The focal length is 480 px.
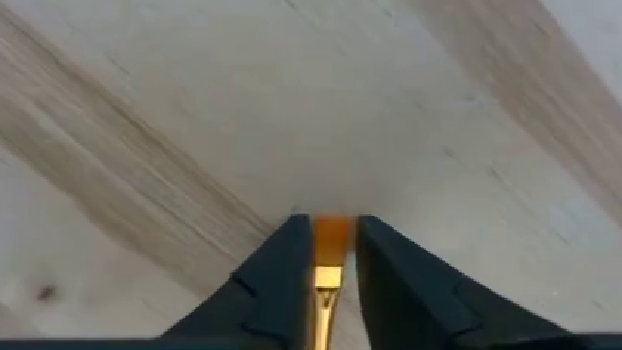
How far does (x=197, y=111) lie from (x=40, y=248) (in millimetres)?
41

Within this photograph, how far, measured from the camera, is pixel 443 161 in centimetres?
8.9

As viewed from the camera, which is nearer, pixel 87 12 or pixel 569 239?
pixel 87 12

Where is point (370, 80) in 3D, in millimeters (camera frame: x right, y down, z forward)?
(10, -16, 82)

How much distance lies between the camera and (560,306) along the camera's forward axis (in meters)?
0.103

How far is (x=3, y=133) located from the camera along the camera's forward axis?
8.2 centimetres

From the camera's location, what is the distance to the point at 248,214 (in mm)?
89

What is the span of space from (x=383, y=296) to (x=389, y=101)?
3.4 cm

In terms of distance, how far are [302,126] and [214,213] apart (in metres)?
0.023

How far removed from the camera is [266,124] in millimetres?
83

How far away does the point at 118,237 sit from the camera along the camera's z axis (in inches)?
3.58

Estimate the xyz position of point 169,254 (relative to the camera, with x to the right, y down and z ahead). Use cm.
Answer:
(-2.7, 1.5, 9.3)

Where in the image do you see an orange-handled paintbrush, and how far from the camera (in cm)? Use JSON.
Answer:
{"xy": [327, 272], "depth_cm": 9.5}

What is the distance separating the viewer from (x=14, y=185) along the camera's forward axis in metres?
0.086

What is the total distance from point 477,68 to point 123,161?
65 millimetres

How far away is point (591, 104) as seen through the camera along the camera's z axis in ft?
0.285
